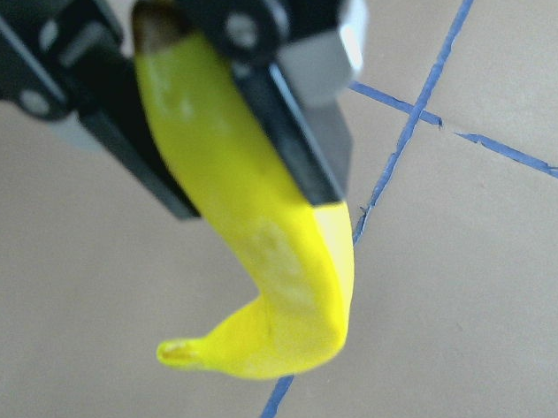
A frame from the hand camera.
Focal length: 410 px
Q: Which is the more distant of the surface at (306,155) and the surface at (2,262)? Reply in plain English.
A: Of the two, the surface at (306,155) and the surface at (2,262), the farther is the surface at (2,262).
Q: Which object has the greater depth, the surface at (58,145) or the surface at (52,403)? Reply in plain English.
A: Between the surface at (58,145) and the surface at (52,403), the one lying at greater depth is the surface at (58,145).
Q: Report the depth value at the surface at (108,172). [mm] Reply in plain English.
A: The depth at the surface at (108,172) is 376 mm.
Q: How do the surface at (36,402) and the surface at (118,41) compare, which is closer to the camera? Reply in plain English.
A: From the camera's viewpoint, the closer of the surface at (36,402) and the surface at (118,41) is the surface at (118,41).
